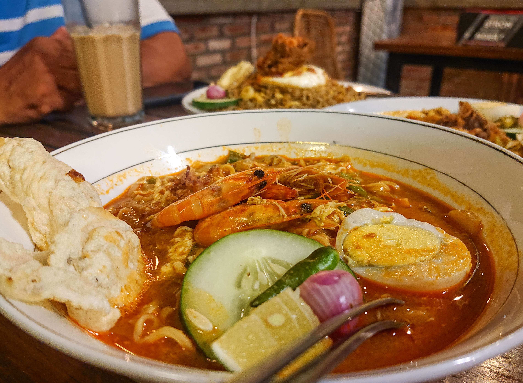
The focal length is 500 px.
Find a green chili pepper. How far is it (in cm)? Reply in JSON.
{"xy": [300, 272], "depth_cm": 17.4}
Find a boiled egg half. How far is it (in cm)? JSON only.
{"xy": [403, 251], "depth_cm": 20.3}
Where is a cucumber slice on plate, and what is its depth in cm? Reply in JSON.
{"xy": [236, 279], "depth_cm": 18.2}
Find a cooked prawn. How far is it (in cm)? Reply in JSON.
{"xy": [252, 218], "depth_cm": 22.4}
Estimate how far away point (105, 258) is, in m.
0.17
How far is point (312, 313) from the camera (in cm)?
15.8
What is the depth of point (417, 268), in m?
0.20
